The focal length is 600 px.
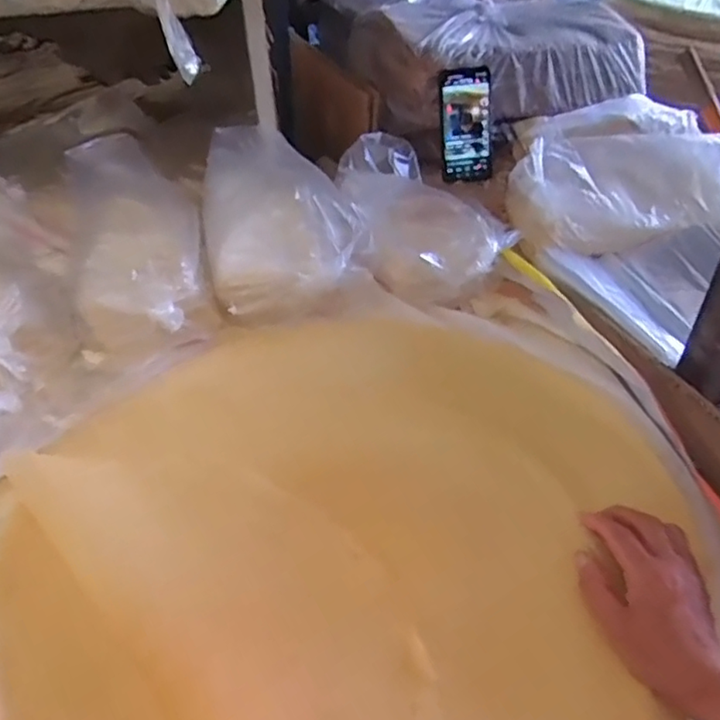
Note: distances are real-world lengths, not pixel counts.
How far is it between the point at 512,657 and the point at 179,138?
1.044 meters

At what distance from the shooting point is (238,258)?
665 mm

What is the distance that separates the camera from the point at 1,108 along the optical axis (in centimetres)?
141.8

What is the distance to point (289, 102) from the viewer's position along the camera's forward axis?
125.5 cm

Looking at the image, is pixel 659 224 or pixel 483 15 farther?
pixel 483 15

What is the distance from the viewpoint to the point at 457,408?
23.48 inches

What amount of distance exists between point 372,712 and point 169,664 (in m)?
0.147

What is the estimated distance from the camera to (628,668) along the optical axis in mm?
422

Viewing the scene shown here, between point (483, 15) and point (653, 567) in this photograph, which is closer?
point (653, 567)

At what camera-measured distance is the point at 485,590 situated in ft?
1.487

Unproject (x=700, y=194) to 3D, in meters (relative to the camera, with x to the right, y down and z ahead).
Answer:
(0.445, -0.216, 0.782)

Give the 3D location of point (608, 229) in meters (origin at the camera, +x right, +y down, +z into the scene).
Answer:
(0.313, -0.165, 0.756)

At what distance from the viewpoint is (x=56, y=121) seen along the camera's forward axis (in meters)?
1.052

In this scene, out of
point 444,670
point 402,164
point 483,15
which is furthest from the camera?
point 483,15

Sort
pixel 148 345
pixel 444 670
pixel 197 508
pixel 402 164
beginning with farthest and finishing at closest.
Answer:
pixel 402 164
pixel 148 345
pixel 197 508
pixel 444 670

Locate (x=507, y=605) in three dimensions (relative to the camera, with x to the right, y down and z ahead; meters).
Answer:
(0.109, 0.181, 0.441)

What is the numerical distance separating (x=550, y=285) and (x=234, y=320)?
0.365 metres

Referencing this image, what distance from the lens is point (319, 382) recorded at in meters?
0.657

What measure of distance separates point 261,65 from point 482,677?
2.469 ft

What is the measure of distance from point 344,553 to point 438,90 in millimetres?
696

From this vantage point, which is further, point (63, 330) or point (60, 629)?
point (63, 330)

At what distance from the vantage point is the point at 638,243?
76.0 cm

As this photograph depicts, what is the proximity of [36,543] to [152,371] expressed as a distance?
0.221 meters
